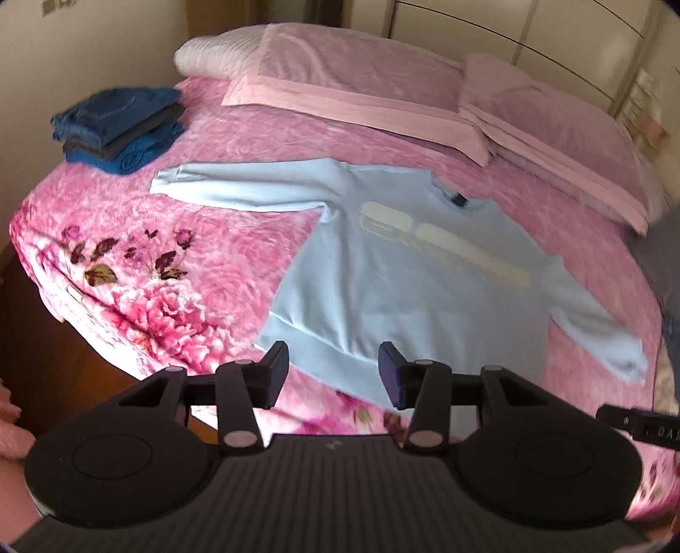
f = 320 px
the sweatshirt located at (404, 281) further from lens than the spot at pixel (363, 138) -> no
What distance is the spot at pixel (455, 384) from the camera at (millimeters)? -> 90 mm
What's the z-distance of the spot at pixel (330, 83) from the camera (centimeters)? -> 66.2 cm
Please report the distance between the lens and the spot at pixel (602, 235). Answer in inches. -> 26.0 in
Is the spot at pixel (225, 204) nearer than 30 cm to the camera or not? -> no
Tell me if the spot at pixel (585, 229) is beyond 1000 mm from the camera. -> no
